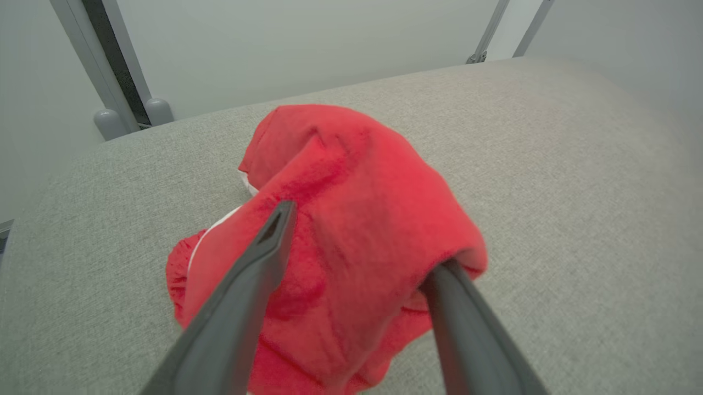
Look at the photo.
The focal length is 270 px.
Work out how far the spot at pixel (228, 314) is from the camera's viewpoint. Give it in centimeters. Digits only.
6.3
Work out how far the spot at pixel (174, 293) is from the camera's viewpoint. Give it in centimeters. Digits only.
13.6
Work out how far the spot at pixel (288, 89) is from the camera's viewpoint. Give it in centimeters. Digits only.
63.4
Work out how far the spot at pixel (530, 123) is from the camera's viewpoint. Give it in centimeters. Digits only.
34.6
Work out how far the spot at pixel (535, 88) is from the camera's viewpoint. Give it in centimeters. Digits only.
44.0
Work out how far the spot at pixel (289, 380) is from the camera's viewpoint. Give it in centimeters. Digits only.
9.9
